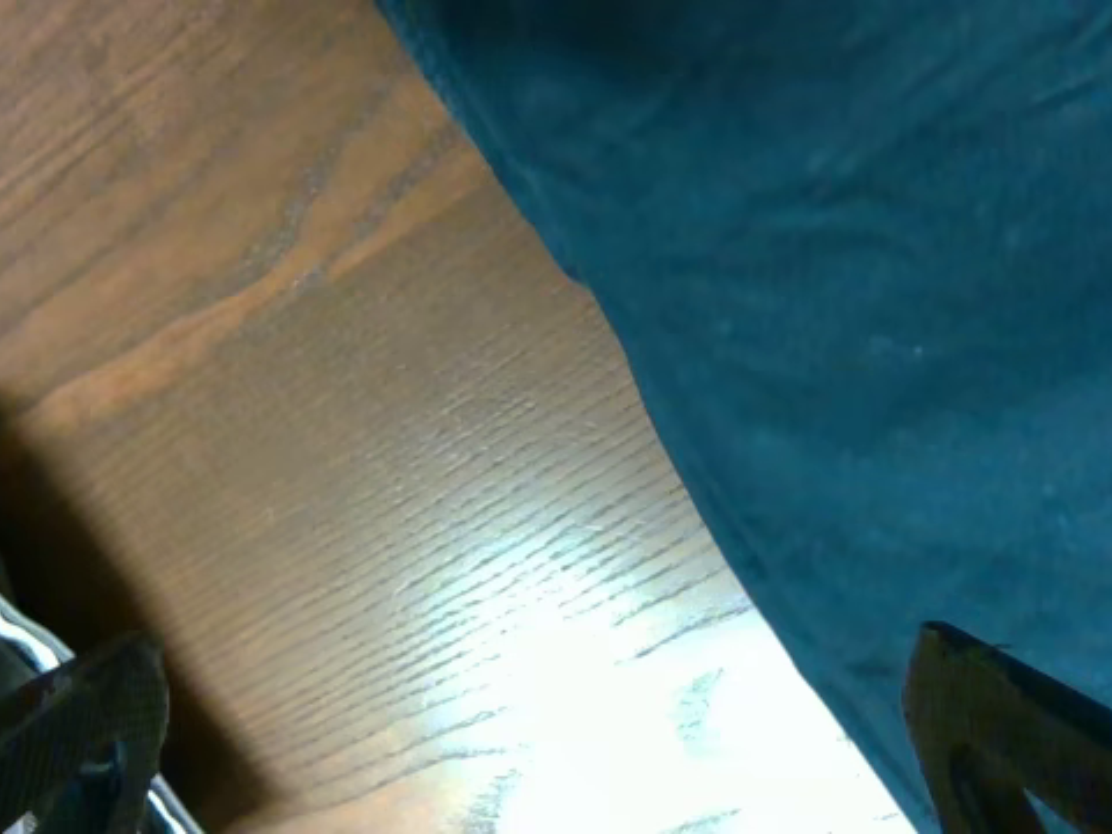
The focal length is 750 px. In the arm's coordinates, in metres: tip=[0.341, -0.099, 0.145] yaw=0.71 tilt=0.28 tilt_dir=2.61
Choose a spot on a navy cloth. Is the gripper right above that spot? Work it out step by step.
Navy cloth: at (902, 209)
Spot straight below the gripper: (575, 443)
Gap right in the image ~ 0.094 m
Gap up in the image ~ 0.074 m
Image right, in the arm's axes = (cos(yaw), sin(yaw)) = (cos(0.71), sin(0.71)) = (0.758, 0.652)
Image up, in the arm's axes = (-sin(yaw), cos(yaw)) = (-0.652, 0.758)
Move = gap right * image right + gap up * image up = 0.094 * (0.758, 0.652) + 0.074 * (-0.652, 0.758) = (0.023, 0.117) m
Target = tip + move = (0.341, -0.099) + (0.023, 0.117) = (0.364, 0.018) m
Length of the move = sqrt(0.023**2 + 0.117**2) = 0.119 m
Lined up (within 0.02 m)? 0.119 >= 0.02, so no
